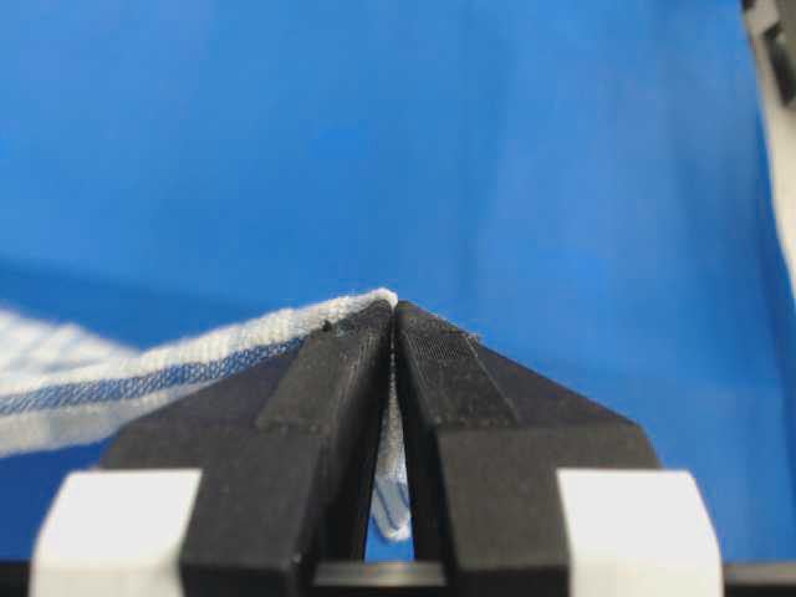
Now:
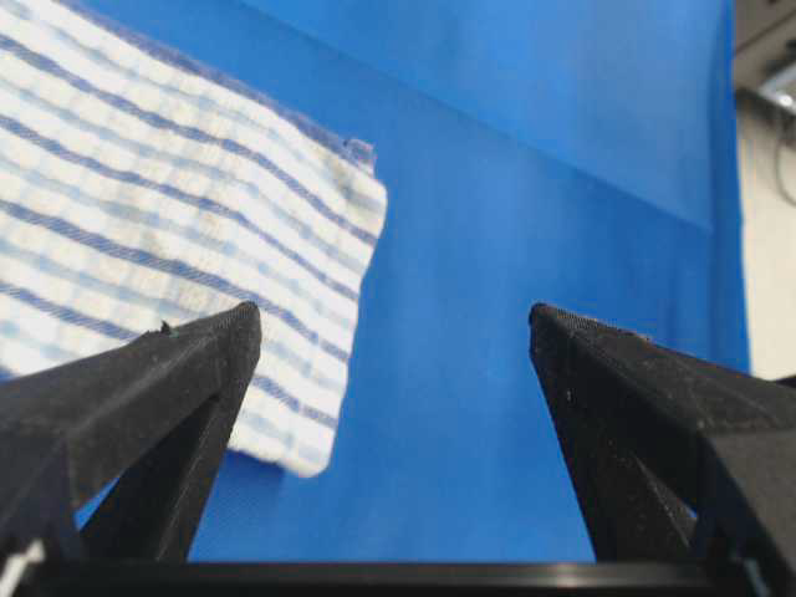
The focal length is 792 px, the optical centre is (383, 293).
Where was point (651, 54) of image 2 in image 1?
[674, 188]
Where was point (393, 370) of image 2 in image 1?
out of view
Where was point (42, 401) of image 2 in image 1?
on the gripper
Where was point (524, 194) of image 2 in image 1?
hidden
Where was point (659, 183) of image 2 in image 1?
[705, 334]
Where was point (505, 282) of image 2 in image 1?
hidden
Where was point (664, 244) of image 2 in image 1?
[722, 402]
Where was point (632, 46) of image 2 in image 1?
[651, 188]
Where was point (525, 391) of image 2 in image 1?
out of view
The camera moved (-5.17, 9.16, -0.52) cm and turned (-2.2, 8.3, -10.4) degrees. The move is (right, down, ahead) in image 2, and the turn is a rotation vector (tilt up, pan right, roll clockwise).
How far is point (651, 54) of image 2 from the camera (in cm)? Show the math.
In image 1: (674, 188)
Lens distortion: small
With the camera's turn undone = (674, 188) rotated by (2.2, -8.3, 10.4) degrees = (567, 204)
Disparity in y = 204 - 54 = 150 px
Pixels from centre = 204 - 293 = -89 px
Depth = (focal length × move down - pixels from centre × move ahead) / disparity = (792 × 9.16 - (-89) × (-0.52)) / 150 = (7254.72 - 46.28) / 150 = 7208.44 / 150 = 48.1 cm
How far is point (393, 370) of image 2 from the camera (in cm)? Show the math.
In image 1: out of view, so can't triangulate
Estimated depth ≈ 31.8 cm
